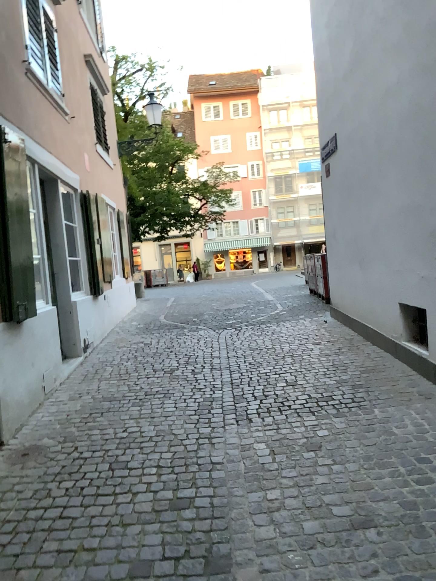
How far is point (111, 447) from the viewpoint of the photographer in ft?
10.8

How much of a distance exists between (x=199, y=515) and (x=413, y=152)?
3.29 meters

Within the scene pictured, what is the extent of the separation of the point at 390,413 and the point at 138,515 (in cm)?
190

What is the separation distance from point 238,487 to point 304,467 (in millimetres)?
410

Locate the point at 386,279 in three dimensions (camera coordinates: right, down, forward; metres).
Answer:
(1.66, -0.05, 4.77)

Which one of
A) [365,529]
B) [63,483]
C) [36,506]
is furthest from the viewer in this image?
[63,483]

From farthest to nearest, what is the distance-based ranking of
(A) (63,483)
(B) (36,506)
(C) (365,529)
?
(A) (63,483)
(B) (36,506)
(C) (365,529)

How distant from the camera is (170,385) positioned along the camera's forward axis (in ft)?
15.2

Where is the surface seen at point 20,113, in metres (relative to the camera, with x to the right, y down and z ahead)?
(-1.88, -1.63, 4.65)

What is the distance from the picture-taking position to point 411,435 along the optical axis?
3029mm

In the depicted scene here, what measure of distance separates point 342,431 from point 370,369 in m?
1.41

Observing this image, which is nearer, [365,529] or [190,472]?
[365,529]

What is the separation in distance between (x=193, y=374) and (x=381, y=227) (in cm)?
238

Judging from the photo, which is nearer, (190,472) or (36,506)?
(36,506)

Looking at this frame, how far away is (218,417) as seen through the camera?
12.1ft

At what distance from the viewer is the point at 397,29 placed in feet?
13.2

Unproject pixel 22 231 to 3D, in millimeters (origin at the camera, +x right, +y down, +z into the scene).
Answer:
(-1571, -426, 3930)

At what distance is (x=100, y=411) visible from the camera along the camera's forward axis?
4.01 meters

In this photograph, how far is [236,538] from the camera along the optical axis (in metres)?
2.20

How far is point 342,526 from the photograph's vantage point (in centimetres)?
219

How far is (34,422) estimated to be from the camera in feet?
12.6

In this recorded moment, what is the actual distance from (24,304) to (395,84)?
3.61 meters
